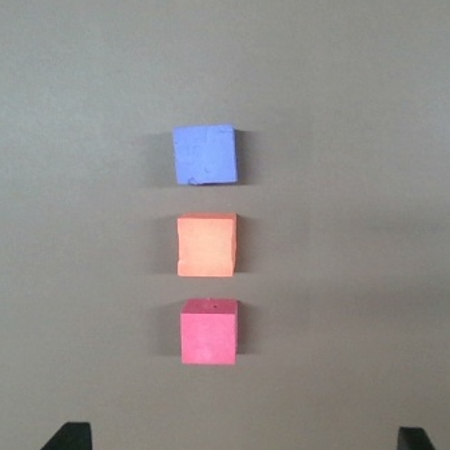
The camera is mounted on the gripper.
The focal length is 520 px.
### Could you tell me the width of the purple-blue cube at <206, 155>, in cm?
6.5

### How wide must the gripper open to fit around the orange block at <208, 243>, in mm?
63

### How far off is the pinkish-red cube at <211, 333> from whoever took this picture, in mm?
572

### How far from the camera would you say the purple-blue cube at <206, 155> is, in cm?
53.6

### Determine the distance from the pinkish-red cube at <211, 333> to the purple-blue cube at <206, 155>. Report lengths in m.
0.192

